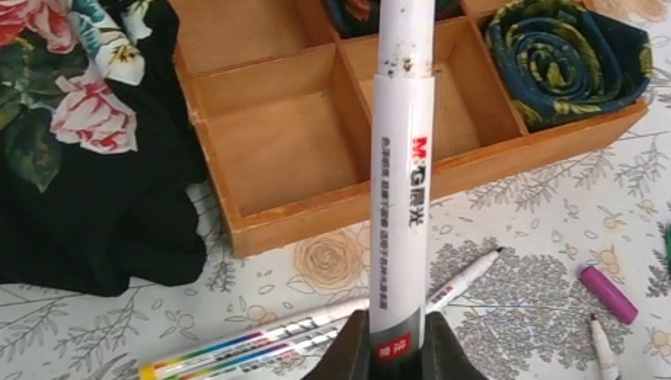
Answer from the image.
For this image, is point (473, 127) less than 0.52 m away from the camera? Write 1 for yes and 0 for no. 1
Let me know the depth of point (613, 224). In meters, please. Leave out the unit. 0.393
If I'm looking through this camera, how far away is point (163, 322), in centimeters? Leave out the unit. 33.9
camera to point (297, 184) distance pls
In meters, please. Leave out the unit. 0.374
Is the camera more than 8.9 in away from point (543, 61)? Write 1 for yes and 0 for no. 1
